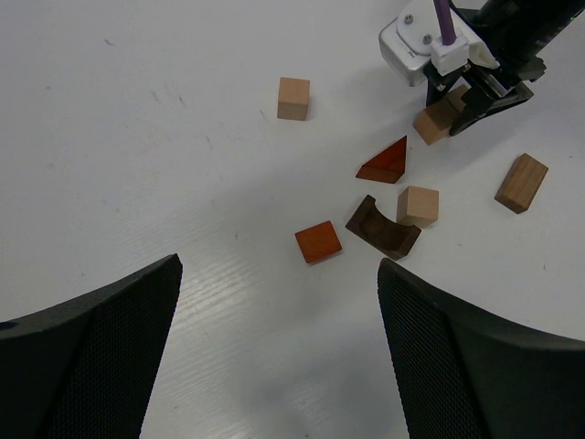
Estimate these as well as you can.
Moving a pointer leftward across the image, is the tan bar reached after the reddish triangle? no
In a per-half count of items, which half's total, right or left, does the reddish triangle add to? right
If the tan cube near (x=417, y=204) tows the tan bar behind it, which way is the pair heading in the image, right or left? left
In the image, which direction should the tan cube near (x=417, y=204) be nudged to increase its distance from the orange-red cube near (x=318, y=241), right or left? right
